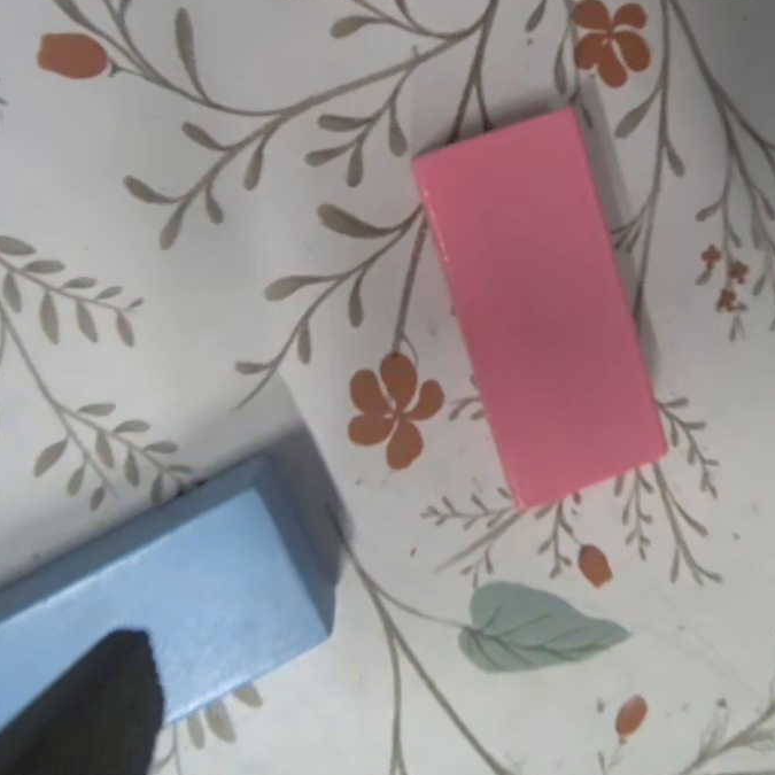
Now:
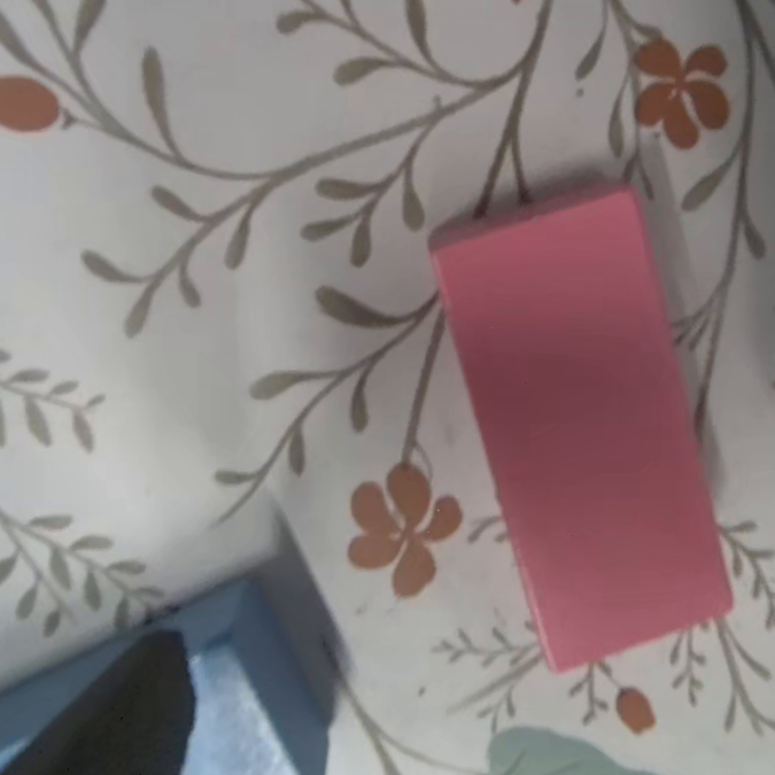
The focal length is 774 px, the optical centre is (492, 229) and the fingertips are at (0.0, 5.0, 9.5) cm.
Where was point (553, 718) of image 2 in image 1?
[525, 573]
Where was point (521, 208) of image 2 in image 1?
[485, 135]
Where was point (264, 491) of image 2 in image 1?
[277, 379]
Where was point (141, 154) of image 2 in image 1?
[174, 96]
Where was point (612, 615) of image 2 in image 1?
[568, 460]
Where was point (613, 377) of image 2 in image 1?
[565, 274]
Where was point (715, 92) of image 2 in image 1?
[638, 41]
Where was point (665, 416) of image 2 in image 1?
[609, 307]
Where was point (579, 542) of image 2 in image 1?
[542, 414]
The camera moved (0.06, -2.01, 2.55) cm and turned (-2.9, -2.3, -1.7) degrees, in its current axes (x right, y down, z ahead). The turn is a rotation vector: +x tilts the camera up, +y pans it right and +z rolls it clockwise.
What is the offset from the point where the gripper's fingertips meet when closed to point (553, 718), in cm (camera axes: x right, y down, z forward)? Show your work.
In image 1: (525, 573)
Lens distortion: small
With the camera's turn undone = (525, 573) rotated by (2.9, 2.3, 1.7) degrees = (546, 529)
Disparity in y = 529 - 718 = -189 px
Pixels from centre = 529 - 229 = 300 px
Depth = (focal length * move down - pixels from centre * move ahead) / disparity = (774 * (-2.01) - 300 * 2.55) / (-189) = (-1555.74 - 765) / (-189) = -2320.74 / (-189) = 12.3 cm
Right of the camera: about 1.0 cm
Down from the camera: about 7.3 cm
From the fingertips = (right, down, depth) - fingertips = (1.0, 7.3, 12.3) - (0.0, 5.0, 9.5) = (1.0, 2.3, 2.8) cm
Between the fingers? no
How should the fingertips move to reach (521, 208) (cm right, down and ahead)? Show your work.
In image 1: (485, 135)
Lens distortion: small
With the camera's turn undone = (485, 135) rotated by (2.9, 2.3, 1.7) degrees = (520, 95)
Disparity in y = 95 - 208 = -113 px
Pixels from centre = 95 - 229 = -134 px
Depth = (focal length * move down - pixels from centre * move ahead) / disparity = (774 * (-2.01) - (-134) * 2.55) / (-113) = (-1555.74 - (-341.7)) / (-113) = -1214.04 / (-113) = 10.7 cm
Right of the camera = (x - centre x) * depth / focal length = (521 - 492) * 10.7 / 774 = 0.4 cm
Down from the camera = (y - centre y) * depth / focal length = (208 - 229) * 10.7 / 774 = -0.3 cm
From the fingertips = (right, down, depth) - fingertips = (0.4, -0.3, 10.7) - (0.0, 5.0, 9.5) = (0.4, -5.3, 1.2) cm
Between the fingers? no
